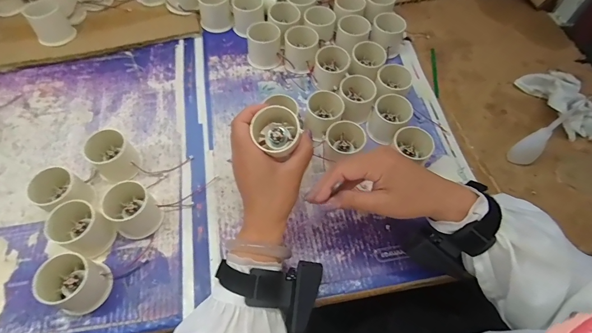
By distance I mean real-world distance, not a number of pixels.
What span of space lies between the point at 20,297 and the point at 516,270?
20.73 inches

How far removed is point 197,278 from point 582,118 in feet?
1.929

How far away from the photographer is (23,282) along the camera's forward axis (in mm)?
378

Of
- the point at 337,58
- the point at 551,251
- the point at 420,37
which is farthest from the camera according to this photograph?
the point at 420,37

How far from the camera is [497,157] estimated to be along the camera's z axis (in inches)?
18.76

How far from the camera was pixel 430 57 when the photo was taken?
0.567 meters

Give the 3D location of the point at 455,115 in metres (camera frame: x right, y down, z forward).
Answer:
(0.244, -0.078, 0.511)

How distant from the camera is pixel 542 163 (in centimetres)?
47.0

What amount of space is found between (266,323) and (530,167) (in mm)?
414

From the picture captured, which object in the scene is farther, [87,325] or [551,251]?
[87,325]

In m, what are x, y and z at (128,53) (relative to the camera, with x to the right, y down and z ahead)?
(-0.280, -0.189, 0.558)

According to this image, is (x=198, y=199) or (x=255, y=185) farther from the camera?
(x=198, y=199)

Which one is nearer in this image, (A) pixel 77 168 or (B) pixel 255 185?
(B) pixel 255 185

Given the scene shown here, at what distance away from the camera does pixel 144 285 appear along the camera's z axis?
1.251 feet

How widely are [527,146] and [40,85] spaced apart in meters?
0.723

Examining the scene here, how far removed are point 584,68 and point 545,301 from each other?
0.472m

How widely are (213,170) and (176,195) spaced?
5.8 cm

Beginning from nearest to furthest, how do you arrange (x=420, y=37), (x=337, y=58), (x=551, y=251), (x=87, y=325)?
1. (x=551, y=251)
2. (x=87, y=325)
3. (x=337, y=58)
4. (x=420, y=37)

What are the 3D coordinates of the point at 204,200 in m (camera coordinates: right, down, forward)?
(-0.118, 0.045, 0.432)

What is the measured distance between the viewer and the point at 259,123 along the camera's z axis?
0.372 metres

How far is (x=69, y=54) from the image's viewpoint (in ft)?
1.839

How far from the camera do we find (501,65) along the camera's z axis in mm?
571

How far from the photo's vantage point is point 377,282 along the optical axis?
0.388 meters
